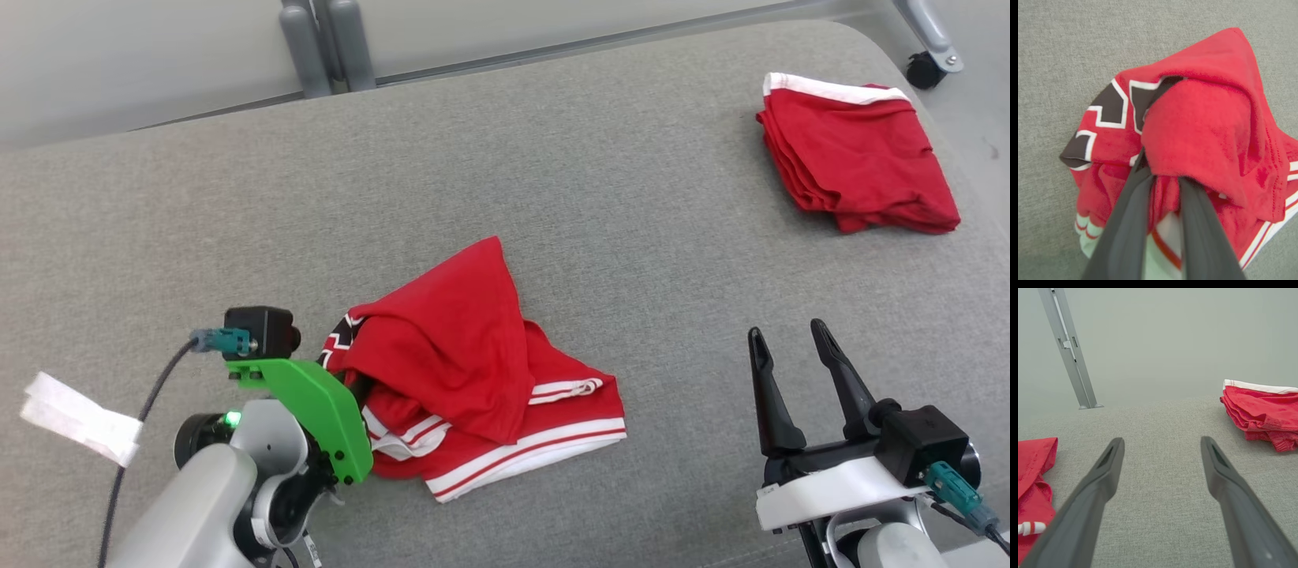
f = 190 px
how about point (1109, 360), is it farther than 10 inches from the camera
Answer: Yes
Who's farther from the camera here, point (1258, 447) or point (1201, 375)?
Answer: point (1201, 375)
What's the depth to point (1036, 516)? Give it in inches. Round it. Just the number.
Answer: 7
Point (1097, 447) — depth? Give it in inches. Round it. Just the number.
Answer: 12
Which is farther out, point (1096, 503) or point (1234, 400)?
Answer: point (1234, 400)
Taking depth into account, what's the distance between point (1036, 516) and point (1258, 447)? Give it in inches. Round it. Just the number.
Answer: 11
